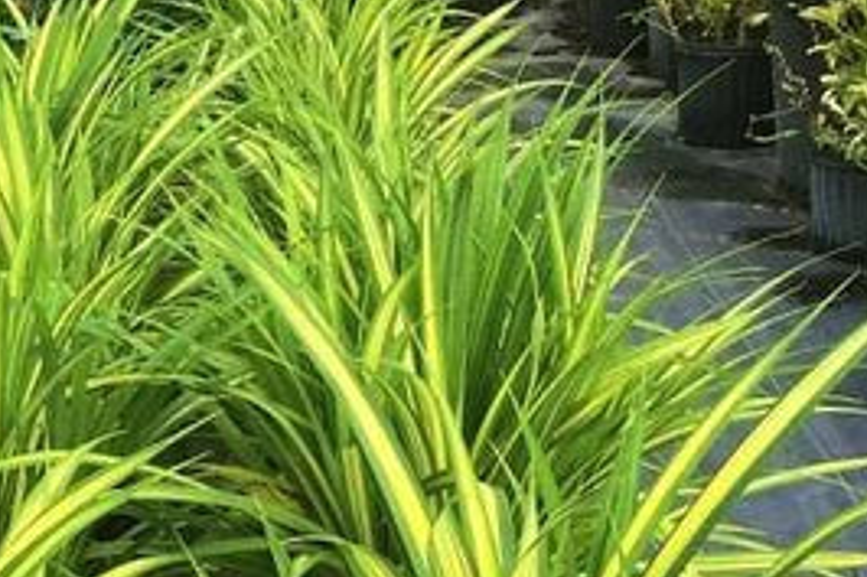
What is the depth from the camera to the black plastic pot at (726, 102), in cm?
571.9
